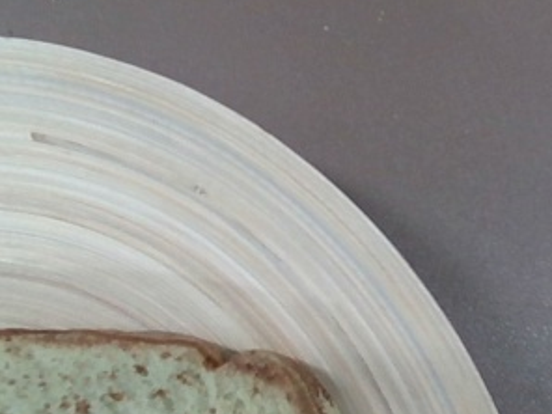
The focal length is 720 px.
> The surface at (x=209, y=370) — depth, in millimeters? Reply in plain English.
The range from the camera to the surface at (x=209, y=370) is 166 millimeters.
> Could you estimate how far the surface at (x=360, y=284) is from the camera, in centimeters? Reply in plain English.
The surface at (x=360, y=284) sits 16.5 centimeters from the camera.
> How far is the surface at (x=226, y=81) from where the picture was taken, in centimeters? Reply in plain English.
In camera coordinates, the surface at (x=226, y=81) has a depth of 22.6 centimeters.
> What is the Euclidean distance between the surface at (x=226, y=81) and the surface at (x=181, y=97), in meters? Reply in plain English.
As the crow flies, the surface at (x=226, y=81) to the surface at (x=181, y=97) is 0.048 meters.
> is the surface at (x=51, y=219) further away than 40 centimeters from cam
nope
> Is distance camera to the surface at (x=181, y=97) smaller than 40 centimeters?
yep
